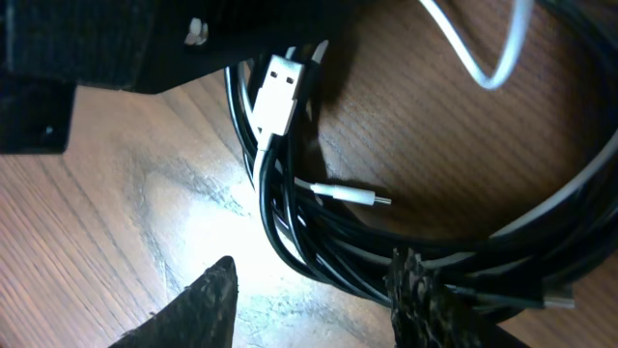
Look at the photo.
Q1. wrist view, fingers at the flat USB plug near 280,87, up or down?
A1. up

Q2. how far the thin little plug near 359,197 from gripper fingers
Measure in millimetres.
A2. 50

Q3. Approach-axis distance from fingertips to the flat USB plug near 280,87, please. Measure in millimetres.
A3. 43

